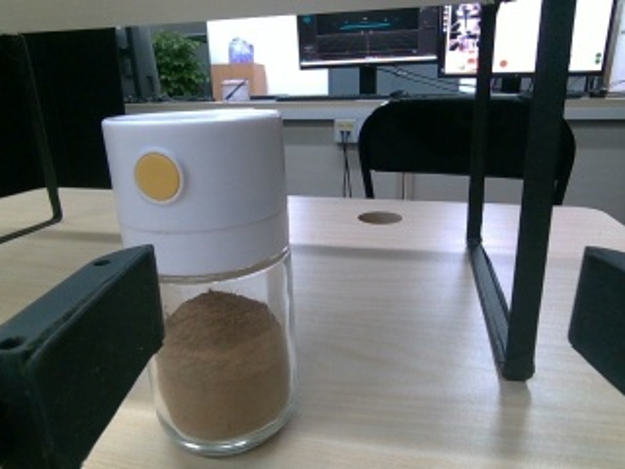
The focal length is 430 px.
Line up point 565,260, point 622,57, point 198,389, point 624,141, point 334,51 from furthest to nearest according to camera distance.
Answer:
1. point 622,57
2. point 334,51
3. point 624,141
4. point 565,260
5. point 198,389

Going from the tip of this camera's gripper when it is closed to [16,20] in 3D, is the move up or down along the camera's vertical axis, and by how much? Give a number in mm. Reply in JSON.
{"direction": "up", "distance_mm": 189}

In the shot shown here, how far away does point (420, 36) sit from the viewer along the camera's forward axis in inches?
67.70

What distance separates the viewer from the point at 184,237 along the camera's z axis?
0.436ft

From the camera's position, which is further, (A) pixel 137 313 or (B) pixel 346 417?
(B) pixel 346 417

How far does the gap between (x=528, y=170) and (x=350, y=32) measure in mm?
1799

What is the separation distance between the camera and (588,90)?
4.746ft

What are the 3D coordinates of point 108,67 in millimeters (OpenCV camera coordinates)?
(-661, -543, 1390)

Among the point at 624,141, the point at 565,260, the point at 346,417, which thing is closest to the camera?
the point at 346,417

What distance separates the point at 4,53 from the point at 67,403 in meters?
1.795

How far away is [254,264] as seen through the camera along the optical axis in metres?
0.143

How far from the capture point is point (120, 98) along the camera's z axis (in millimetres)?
1417

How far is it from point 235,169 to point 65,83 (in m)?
1.565

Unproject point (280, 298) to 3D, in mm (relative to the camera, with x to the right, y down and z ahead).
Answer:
(-12, 24, 159)

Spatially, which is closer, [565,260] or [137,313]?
[137,313]

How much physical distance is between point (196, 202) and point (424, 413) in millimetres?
136

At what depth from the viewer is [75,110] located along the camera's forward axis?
142.3 centimetres

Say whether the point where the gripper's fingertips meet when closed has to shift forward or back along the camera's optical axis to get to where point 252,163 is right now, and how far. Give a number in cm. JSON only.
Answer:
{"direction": "forward", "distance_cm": 2.2}

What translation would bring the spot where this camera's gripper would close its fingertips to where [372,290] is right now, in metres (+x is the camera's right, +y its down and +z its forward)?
(0.030, 0.034, 0.193)

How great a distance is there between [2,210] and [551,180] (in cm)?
63.9

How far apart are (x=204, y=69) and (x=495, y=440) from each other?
16.780 feet

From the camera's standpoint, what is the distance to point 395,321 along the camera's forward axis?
0.864 feet

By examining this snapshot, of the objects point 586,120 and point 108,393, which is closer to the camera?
point 108,393

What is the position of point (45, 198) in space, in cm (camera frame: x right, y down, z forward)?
(-38.5, -5.2, 62.3)

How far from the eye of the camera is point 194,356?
14.9 cm

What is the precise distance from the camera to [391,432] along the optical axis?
0.581 feet

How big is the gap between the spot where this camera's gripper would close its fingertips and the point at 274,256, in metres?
0.046
